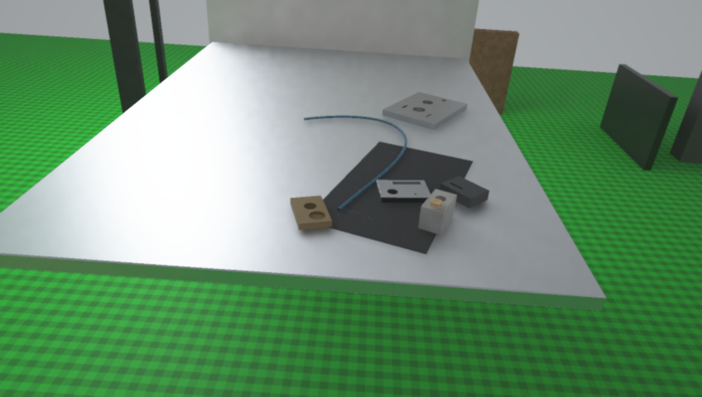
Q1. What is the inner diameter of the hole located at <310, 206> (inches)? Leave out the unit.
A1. 0.9

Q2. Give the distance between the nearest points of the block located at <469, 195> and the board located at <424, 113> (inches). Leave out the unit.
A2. 11.8

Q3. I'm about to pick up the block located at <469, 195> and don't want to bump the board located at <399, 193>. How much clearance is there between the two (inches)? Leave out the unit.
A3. 1.0

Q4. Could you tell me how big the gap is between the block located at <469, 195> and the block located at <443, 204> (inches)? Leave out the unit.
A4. 1.8

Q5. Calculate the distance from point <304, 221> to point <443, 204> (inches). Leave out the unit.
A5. 9.3

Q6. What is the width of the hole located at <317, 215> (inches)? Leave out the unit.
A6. 1.1

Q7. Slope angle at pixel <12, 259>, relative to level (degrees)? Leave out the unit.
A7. 88

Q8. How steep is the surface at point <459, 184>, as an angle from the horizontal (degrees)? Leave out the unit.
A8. 1

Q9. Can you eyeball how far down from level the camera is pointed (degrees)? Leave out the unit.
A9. 29

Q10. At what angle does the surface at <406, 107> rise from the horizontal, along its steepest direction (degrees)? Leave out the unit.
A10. 1

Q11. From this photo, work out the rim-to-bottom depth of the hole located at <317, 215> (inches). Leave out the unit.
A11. 0.2

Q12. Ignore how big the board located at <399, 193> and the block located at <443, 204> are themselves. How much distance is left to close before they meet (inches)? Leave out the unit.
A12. 1.0

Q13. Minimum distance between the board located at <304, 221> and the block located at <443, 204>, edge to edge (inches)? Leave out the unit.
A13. 5.9

